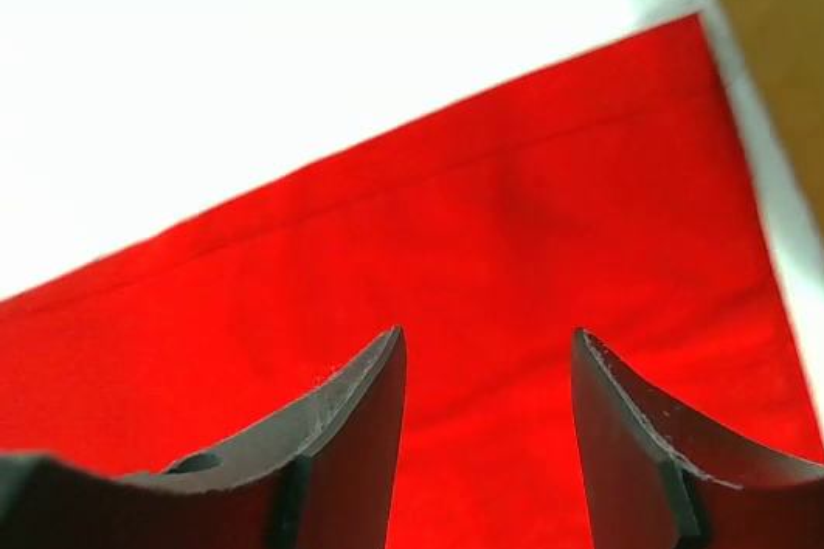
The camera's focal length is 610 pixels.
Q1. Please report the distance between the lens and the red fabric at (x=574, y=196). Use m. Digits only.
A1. 0.231

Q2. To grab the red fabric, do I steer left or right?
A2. right

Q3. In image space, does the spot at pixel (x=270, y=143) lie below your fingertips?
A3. no

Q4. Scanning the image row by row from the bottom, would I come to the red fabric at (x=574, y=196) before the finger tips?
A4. no

